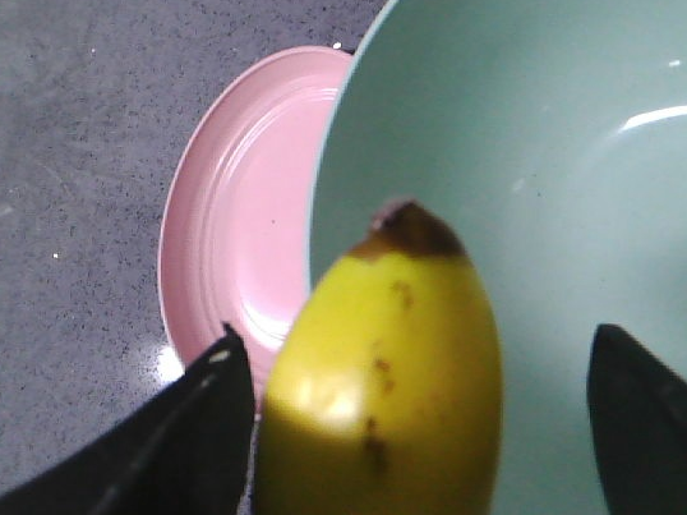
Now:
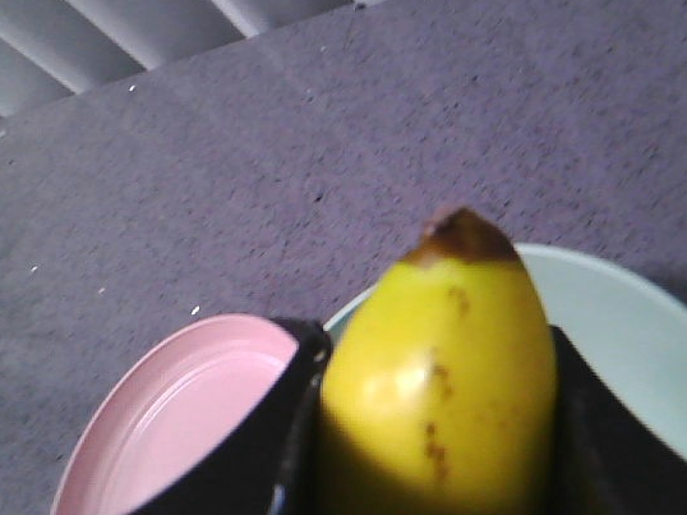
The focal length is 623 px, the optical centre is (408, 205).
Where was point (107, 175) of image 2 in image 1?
out of view
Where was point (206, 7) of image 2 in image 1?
out of view
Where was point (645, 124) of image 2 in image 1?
out of view
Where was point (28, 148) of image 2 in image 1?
out of view
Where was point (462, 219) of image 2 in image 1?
moved
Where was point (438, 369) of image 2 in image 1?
moved
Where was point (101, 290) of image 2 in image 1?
[160, 58]
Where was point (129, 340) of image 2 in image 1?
[198, 101]
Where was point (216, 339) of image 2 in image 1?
[281, 78]
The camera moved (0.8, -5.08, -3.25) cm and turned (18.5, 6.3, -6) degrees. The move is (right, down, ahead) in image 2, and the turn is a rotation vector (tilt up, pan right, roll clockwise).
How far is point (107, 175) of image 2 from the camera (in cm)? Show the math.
Same point in image 1: out of view, so can't triangulate
Depth by eye ≈ 64.1 cm
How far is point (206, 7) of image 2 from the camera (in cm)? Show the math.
Same point in image 1: out of view, so can't triangulate
Depth by eye ≈ 65.7 cm
